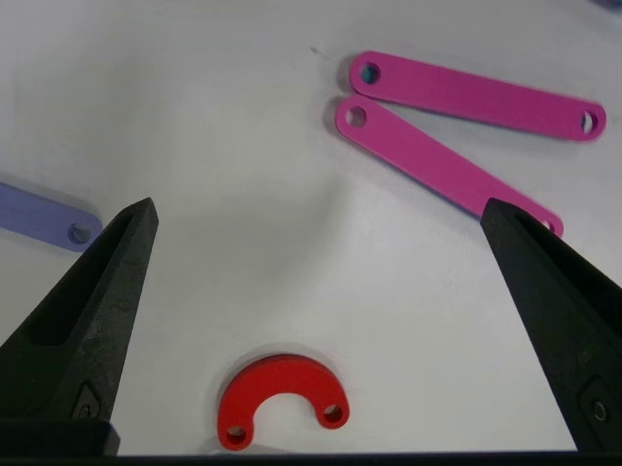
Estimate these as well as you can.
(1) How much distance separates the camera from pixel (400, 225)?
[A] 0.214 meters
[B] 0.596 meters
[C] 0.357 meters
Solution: A
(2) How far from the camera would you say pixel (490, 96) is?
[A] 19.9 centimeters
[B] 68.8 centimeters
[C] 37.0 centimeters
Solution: A
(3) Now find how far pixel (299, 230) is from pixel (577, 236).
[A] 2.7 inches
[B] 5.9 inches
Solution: B
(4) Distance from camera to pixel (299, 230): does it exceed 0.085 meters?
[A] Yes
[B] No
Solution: A
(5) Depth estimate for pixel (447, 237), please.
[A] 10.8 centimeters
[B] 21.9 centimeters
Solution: B
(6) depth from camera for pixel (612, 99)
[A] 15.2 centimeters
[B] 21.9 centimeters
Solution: B
